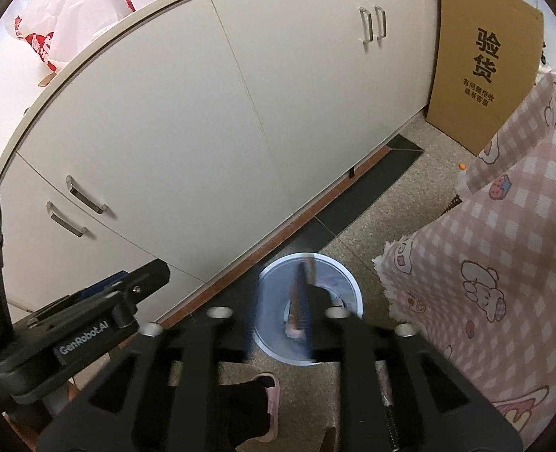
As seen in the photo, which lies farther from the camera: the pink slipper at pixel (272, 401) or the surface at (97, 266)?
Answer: Comparing the surface at (97, 266) and the pink slipper at pixel (272, 401), the more distant object is the pink slipper at pixel (272, 401).
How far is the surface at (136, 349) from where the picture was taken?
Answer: The estimated depth of the surface at (136, 349) from the camera is 2.2 in.
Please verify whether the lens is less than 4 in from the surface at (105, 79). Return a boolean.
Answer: False
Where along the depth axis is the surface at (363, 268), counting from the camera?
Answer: The surface at (363, 268) lies at roughly 27.8 in from the camera.
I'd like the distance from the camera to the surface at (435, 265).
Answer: The camera is separated from the surface at (435, 265) by 8.2 in.
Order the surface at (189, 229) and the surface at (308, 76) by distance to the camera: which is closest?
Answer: In this photo, of the surface at (189, 229) and the surface at (308, 76), the one closer to the camera is the surface at (308, 76).
